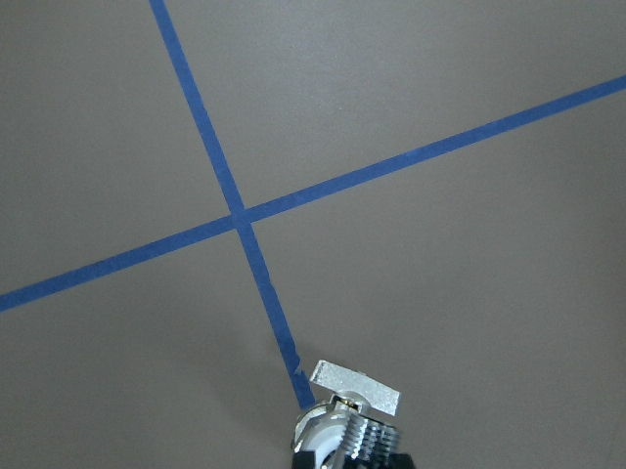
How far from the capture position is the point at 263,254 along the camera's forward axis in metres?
0.294

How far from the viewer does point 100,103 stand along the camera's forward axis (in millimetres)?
305

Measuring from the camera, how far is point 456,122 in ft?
1.047

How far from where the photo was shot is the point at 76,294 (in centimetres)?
28.3

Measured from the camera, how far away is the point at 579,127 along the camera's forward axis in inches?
12.75

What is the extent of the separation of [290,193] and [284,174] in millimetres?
14

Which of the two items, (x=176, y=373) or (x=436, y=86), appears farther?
(x=436, y=86)

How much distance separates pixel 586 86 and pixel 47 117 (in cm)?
38.1

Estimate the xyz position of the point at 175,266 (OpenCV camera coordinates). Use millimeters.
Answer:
(-88, 21, 290)

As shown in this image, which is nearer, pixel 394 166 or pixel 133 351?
pixel 133 351

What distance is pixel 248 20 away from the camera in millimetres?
323

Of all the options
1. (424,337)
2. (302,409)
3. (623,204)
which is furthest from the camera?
(623,204)

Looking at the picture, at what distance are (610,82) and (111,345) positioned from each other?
394 mm

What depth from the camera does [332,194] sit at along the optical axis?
305 millimetres

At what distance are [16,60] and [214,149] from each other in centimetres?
14.9

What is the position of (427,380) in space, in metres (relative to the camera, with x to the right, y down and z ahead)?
(0.073, 0.094, 0.287)

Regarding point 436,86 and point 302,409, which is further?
point 436,86

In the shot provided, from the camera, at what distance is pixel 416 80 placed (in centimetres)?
32.4

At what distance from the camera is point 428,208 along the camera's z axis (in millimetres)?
307

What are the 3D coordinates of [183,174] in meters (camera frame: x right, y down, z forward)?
(-0.087, -0.039, 0.301)

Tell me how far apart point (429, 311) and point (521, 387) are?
0.246 feet

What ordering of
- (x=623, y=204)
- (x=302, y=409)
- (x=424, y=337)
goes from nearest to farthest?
1. (x=302, y=409)
2. (x=424, y=337)
3. (x=623, y=204)

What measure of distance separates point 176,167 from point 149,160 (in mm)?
19
